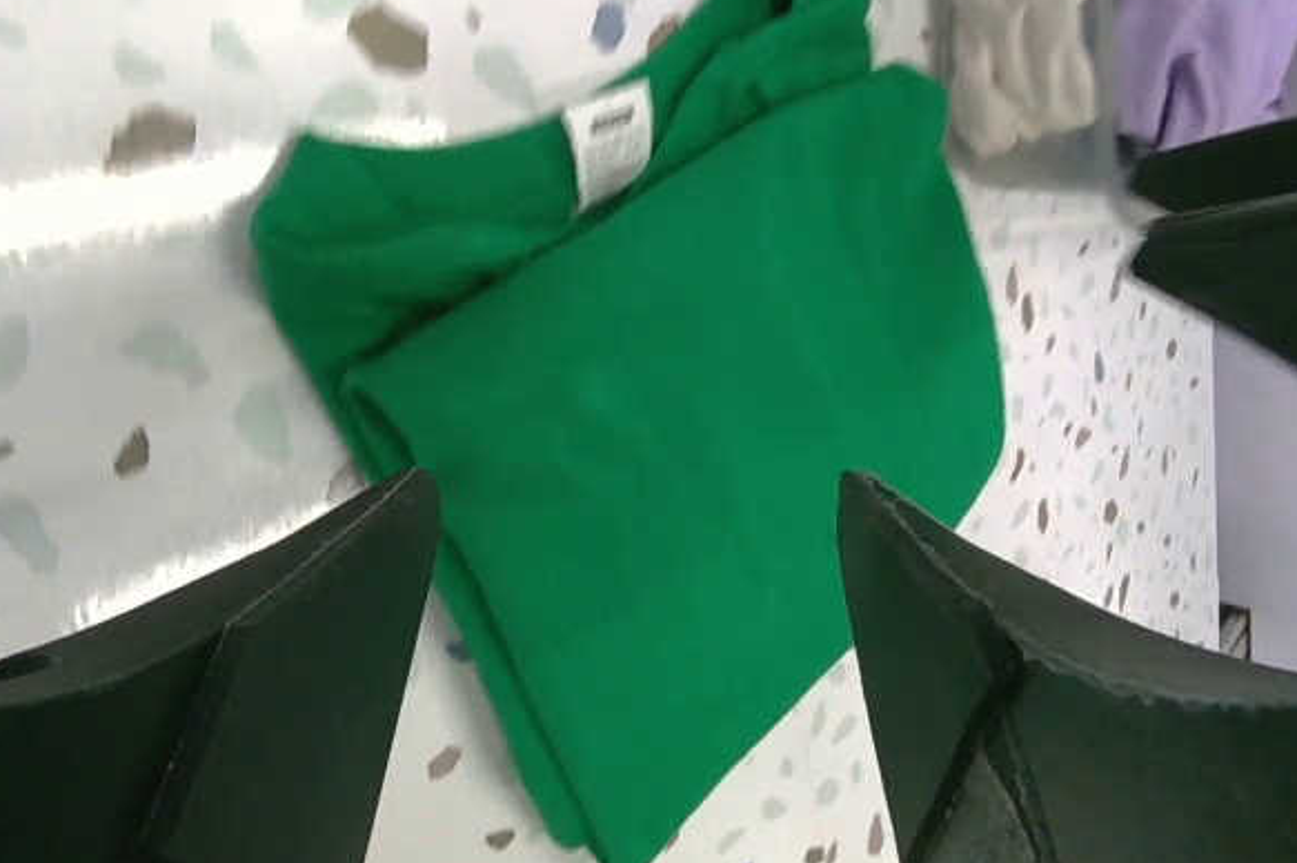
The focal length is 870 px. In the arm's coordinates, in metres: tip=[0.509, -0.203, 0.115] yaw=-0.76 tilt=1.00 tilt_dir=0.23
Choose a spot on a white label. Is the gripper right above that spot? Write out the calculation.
White label: at (610, 127)
Going straight down, the gripper lands at: (445, 437)
Gap right in the picture ≈ 0.060 m
Gap up in the picture ≈ 0.081 m
Picture right, in the arm's axes = (cos(yaw), sin(yaw)) = (cos(-0.76), sin(-0.76)) = (0.725, -0.689)
Picture up, in the arm's axes = (-sin(yaw), cos(yaw)) = (0.689, 0.725)
Move = gap right · picture right + gap up · picture up = 0.060 · (0.725, -0.689) + 0.081 · (0.689, 0.725) = (0.099, 0.017) m
Goal = tip + move = (0.509, -0.203) + (0.099, 0.017) = (0.608, -0.186) m
Distance to move = √(0.099² + 0.017²) = 0.100 m
Lined up (within 0.02 m)? 0.100 ≥ 0.02, so no
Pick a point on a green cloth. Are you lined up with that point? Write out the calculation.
Green cloth: at (639, 383)
Going straight down, the gripper lands at: (445, 437)
Gap right in the picture ≈ 0.061 m
Gap up in the picture ≈ 0.008 m
Picture right, in the arm's axes = (cos(yaw), sin(yaw)) = (cos(-0.76), sin(-0.76)) = (0.725, -0.689)
Picture up, in the arm's axes = (-sin(yaw), cos(yaw)) = (0.689, 0.725)
Move = gap right · picture right + gap up · picture up = 0.061 · (0.725, -0.689) + 0.008 · (0.689, 0.725) = (0.050, -0.036) m
Goal = tip + move = (0.509, -0.203) + (0.050, -0.036) = (0.559, -0.239) m
Distance to move = √(0.050² + (-0.036)²) = 0.062 m
Lined up (within 0.02 m)? 0.062 ≥ 0.02, so no
